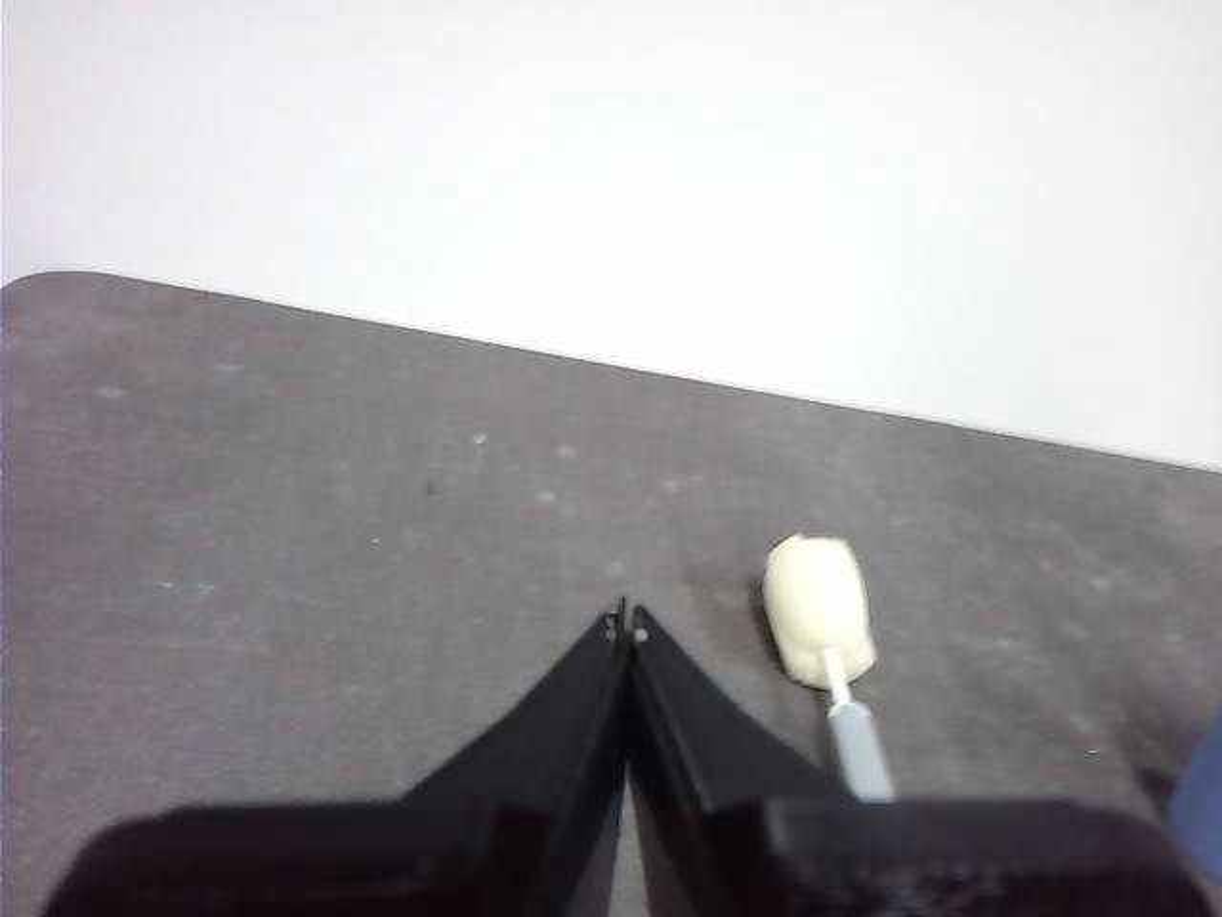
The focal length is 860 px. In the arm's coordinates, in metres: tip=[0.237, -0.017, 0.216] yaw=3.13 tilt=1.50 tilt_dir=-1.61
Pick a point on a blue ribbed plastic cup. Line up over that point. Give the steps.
Blue ribbed plastic cup: pixel (1194, 812)
Where the gripper would land: below the picture
Gap right in the picture ≈ 0.329 m
Gap up in the picture ≈ 0.200 m
Picture right, in the arm's axes = (cos(yaw), sin(yaw)) = (cos(3.13), sin(3.13)) = (-1.000, 0.012)
Picture up, in the arm's axes = (-sin(yaw), cos(yaw)) = (-0.012, -1.000)
Move = gap right · picture right + gap up · picture up = 0.329 · (-1.000, 0.012) + 0.200 · (-0.012, -1.000) = (-0.331, -0.196) m
New position = tip + move = (0.237, -0.017) + (-0.331, -0.196) = (-0.094, -0.213) m
Length of the move = √((-0.331)² + (-0.196)²) = 0.385 m
Lined up to begin with (within 0.02 m)? 0.385 ≥ 0.02, so no
